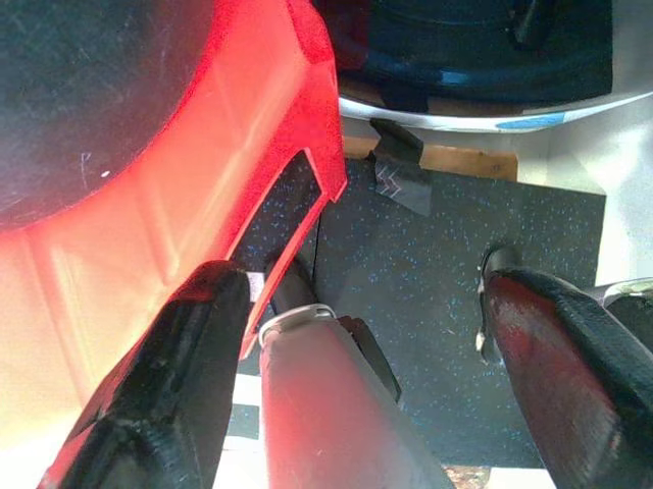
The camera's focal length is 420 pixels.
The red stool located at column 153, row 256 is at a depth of 19.3 centimetres.
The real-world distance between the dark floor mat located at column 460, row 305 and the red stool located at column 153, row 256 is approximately 58.4 centimetres.
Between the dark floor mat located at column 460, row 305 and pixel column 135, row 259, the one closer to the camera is pixel column 135, row 259.
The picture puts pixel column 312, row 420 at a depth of 18.4 centimetres.
